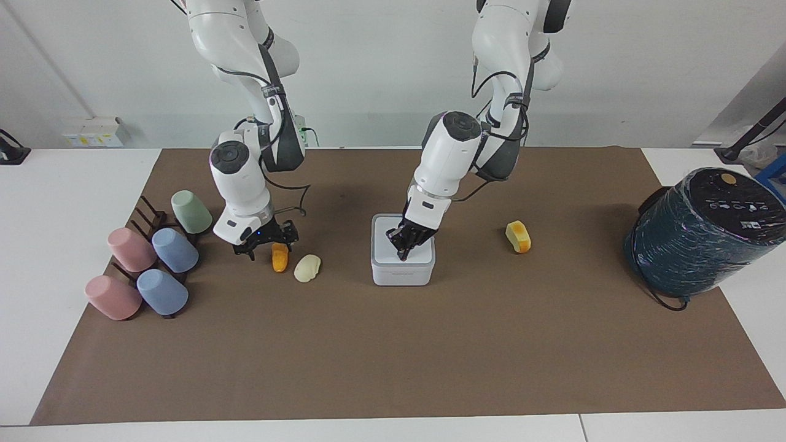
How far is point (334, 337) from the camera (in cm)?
87.5
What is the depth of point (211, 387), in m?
0.806
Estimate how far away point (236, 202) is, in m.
0.739
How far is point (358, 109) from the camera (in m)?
1.893
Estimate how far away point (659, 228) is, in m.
0.887
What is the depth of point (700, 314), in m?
0.933
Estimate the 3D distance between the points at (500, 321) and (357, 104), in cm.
132.7
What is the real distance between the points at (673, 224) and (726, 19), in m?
1.376
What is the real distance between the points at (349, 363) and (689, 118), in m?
2.236
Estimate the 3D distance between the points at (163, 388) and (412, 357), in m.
0.536
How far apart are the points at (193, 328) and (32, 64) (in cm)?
157.4
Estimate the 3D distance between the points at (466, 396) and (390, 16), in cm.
140.7
